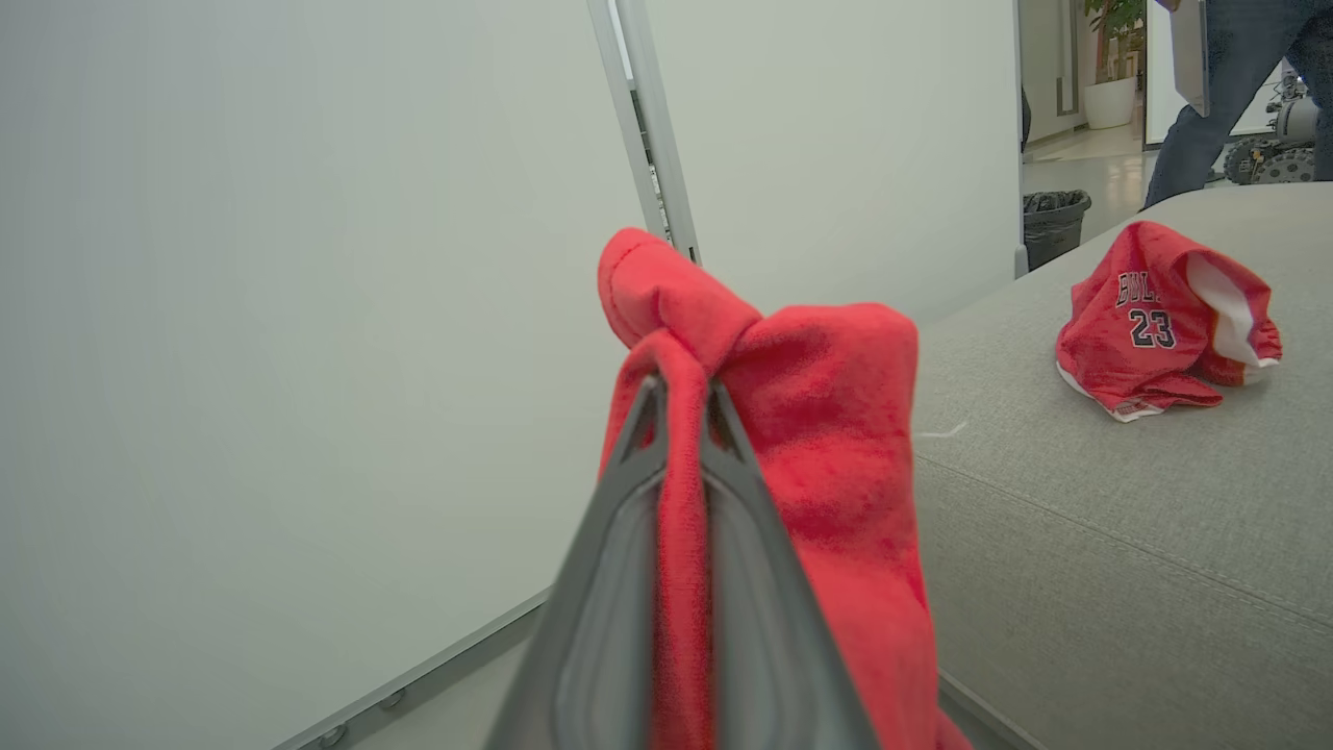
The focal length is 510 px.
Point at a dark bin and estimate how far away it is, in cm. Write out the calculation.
Pixel: (1055, 223)
Edge pixels: (1023, 231), (1081, 229)
Span in the image = √((1081 - 1023)² + (231 - 229)²) = 58 px
True span ≈ 15.0 cm
Depth = focal length × true span / span in the image = 510 × 15.0 / 58 = 131.9 cm
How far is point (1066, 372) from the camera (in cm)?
45.2
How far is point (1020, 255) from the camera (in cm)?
125.6
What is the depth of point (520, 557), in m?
0.75
